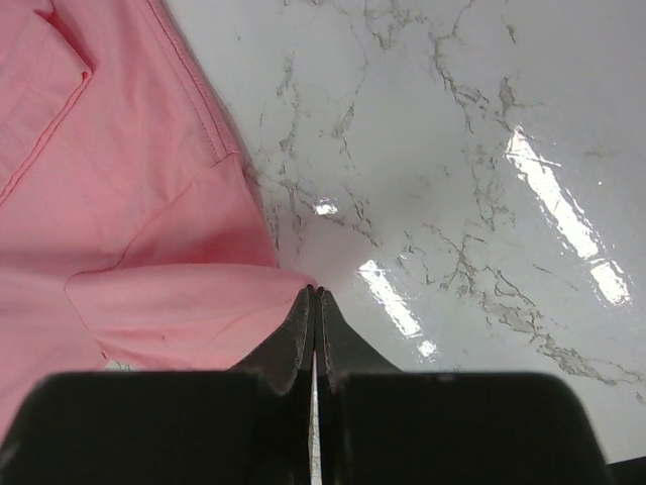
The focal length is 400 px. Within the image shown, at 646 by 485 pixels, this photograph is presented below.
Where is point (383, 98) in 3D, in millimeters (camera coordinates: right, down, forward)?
(26, -61, 167)

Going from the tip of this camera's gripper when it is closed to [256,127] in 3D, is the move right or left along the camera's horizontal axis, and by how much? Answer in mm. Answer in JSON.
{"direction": "left", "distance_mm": 29}

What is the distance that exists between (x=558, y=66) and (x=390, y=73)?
0.203ft

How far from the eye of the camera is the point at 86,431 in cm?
3.1

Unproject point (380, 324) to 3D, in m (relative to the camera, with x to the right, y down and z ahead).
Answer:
(0.030, 0.042, 0.202)

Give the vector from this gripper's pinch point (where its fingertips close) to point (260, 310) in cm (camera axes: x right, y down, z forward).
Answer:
(-3.2, 1.7, 7.0)

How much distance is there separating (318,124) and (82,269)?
19.7cm

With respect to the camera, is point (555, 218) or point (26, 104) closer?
point (555, 218)

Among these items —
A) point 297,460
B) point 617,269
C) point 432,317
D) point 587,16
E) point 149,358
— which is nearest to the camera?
point 297,460

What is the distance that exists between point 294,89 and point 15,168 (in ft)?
0.663

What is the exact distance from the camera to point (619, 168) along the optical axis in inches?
5.75

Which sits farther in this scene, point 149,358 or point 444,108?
point 149,358

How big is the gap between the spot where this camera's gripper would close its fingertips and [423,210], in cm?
6.5

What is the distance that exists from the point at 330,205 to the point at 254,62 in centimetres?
7.4

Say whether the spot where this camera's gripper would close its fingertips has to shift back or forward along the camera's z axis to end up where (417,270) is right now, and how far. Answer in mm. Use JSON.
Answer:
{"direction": "forward", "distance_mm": 37}

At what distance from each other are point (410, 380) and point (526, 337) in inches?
6.75

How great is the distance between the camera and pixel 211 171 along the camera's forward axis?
20.1 cm

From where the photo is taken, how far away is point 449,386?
0.033 m

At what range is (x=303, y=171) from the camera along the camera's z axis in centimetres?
18.9

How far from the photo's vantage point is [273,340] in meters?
0.097

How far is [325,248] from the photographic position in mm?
198

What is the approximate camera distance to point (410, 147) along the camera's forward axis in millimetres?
169

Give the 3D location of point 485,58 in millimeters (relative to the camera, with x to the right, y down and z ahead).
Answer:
(63, -71, 149)

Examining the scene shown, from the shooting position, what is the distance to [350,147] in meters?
0.178

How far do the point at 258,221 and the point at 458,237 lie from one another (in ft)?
0.323

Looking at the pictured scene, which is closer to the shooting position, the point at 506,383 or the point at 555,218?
the point at 506,383

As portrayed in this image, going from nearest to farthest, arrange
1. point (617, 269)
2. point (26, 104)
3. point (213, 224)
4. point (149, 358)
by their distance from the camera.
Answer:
point (617, 269), point (213, 224), point (26, 104), point (149, 358)
